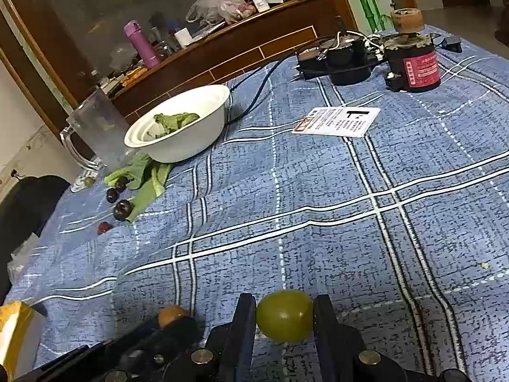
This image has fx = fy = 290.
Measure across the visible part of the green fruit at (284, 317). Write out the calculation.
Physical size ≈ 2.4 cm
Edge pixels: (284, 289), (284, 343)
Size in pixels = 343 - 289 = 54 px
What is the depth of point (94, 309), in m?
0.23
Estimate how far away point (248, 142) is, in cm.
30.7
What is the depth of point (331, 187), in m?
0.21
